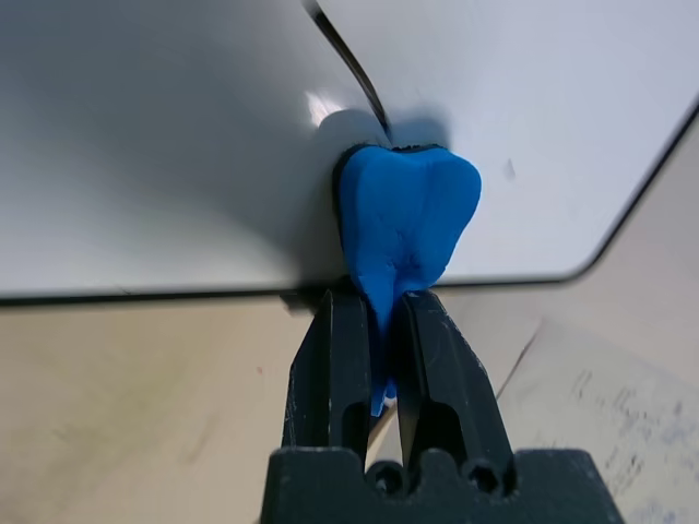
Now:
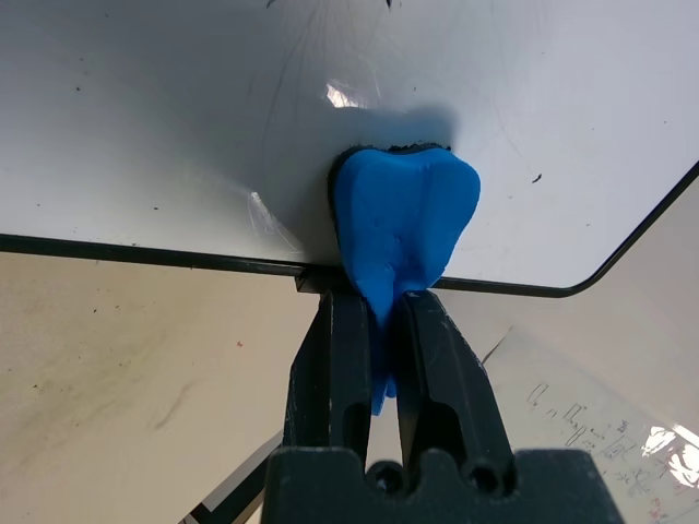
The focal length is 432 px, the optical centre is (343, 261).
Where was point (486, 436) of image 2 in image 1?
on the gripper
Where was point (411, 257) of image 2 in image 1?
moved
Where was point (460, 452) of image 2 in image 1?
on the gripper
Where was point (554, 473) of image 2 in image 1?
on the gripper
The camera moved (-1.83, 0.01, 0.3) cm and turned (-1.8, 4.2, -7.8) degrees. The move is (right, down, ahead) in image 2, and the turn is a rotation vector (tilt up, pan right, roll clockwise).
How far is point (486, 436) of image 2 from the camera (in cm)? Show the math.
Same point in image 1: it moves with the camera, so can't triangulate
Depth ≈ 7.5 cm
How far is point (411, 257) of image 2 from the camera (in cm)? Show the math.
Same point in image 1: it moved, so can't triangulate
Depth ≈ 10.8 cm
